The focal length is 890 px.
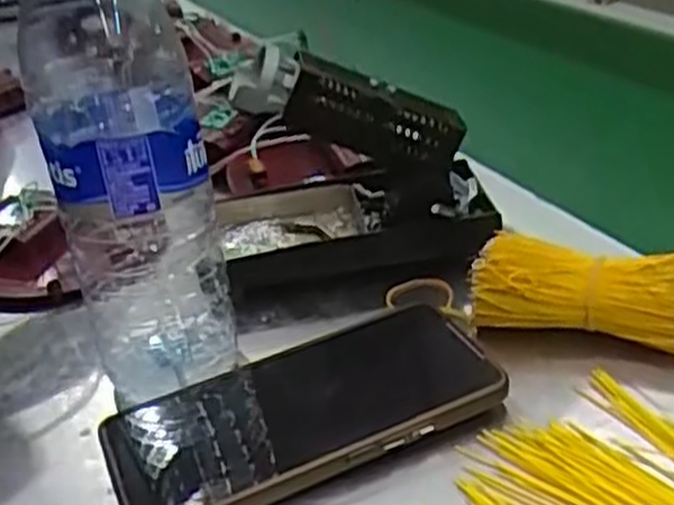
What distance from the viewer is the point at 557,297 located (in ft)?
1.312

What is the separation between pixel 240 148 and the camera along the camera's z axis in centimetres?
57.0

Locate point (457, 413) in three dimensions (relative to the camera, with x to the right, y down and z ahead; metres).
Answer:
(0.049, 0.066, 0.360)

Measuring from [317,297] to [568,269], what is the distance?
0.136 metres

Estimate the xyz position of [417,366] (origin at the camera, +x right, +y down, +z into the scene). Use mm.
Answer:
(49, 70, 544)

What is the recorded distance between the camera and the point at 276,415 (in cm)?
54.2

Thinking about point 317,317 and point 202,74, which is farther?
point 202,74

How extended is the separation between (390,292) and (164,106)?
164 millimetres

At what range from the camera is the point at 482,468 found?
34.6 cm

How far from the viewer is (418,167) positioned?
1.512 ft

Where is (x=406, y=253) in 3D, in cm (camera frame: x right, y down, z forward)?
(3.6, 0.0, 46.3)

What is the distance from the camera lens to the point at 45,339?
0.475m

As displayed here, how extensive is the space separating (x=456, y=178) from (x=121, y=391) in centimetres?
21.9

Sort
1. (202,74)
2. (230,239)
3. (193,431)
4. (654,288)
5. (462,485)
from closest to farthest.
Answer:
(462,485), (654,288), (193,431), (230,239), (202,74)

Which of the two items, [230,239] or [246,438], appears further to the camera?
[230,239]

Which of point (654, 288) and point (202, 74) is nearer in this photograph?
point (654, 288)

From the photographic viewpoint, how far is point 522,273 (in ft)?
1.310

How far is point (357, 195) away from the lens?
0.520 meters

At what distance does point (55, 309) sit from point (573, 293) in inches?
11.14

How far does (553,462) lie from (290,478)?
10.1 centimetres

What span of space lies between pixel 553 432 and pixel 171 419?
180mm

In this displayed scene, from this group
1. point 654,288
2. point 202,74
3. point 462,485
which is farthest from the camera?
point 202,74

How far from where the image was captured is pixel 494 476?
34.1cm
